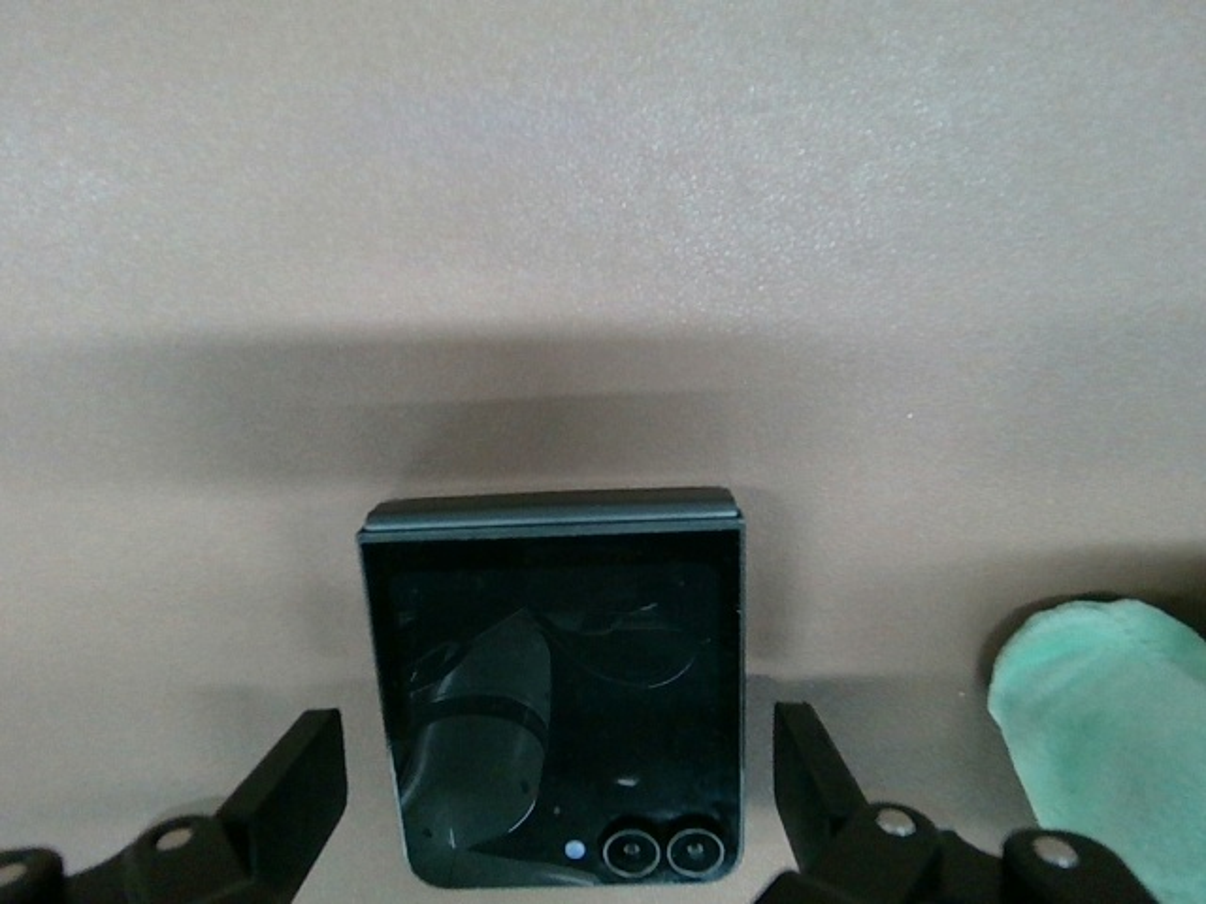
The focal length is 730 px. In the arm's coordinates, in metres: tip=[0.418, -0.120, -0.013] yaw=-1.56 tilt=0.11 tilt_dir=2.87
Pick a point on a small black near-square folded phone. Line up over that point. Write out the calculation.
Small black near-square folded phone: at (556, 688)
Spot straight below the gripper: (559, 720)
Error right in the image: about 0.002 m
Error up in the image: about 0.023 m
Image right, in the arm's axes = (cos(yaw), sin(yaw)) = (cos(-1.56), sin(-1.56)) = (0.011, -1.000)
Image up, in the arm's axes = (-sin(yaw), cos(yaw)) = (1.000, 0.011)
Move = error right * image right + error up * image up = 0.002 * (0.011, -1.000) + 0.023 * (1.000, 0.011) = (0.023, -0.002) m
Target = tip + move = (0.418, -0.120) + (0.023, -0.002) = (0.441, -0.122) m
Length of the move = sqrt(0.023^2 + (-0.002)^2) = 0.023 m
Already lined up (within 0.02 m)? 0.023 >= 0.02, so no
